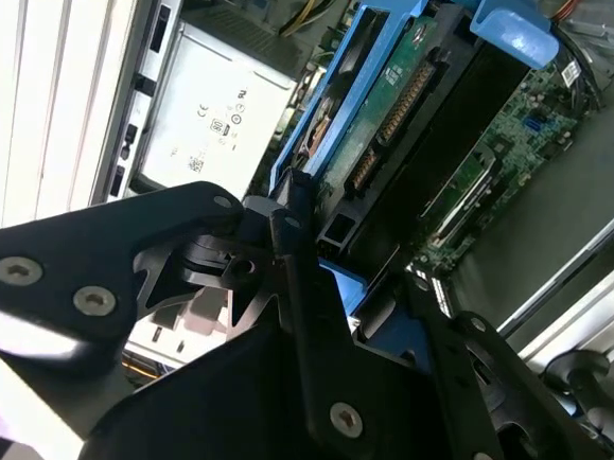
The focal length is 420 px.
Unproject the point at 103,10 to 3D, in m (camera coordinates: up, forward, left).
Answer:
(0.212, 0.404, 0.196)

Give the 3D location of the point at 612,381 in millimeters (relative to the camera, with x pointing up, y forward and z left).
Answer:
(-238, 652, -482)

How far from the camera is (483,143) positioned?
15.26 inches

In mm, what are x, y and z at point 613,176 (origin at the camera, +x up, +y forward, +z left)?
(41, 317, -233)

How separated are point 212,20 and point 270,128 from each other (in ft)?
0.277

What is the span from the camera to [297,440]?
0.206ft

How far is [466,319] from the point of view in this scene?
0.385 ft

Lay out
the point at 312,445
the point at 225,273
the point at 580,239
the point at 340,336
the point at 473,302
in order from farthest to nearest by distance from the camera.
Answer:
the point at 473,302, the point at 580,239, the point at 225,273, the point at 340,336, the point at 312,445

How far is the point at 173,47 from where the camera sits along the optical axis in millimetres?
261

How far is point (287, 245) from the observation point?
4.12 inches

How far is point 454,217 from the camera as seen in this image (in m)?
0.383

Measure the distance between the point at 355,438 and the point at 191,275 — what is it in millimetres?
59

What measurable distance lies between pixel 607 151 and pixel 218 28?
32.0 centimetres

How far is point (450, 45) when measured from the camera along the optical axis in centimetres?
10.5

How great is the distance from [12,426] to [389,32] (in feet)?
0.459

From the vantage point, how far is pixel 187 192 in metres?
0.106

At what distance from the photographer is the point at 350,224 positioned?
127 mm

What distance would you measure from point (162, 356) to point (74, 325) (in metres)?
0.640

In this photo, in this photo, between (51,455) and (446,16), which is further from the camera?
(446,16)

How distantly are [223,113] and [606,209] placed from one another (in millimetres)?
279

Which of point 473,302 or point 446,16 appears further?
point 473,302

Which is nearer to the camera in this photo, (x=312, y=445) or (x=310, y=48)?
(x=312, y=445)

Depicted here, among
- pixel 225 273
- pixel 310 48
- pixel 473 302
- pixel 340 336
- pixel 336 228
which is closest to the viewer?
pixel 340 336
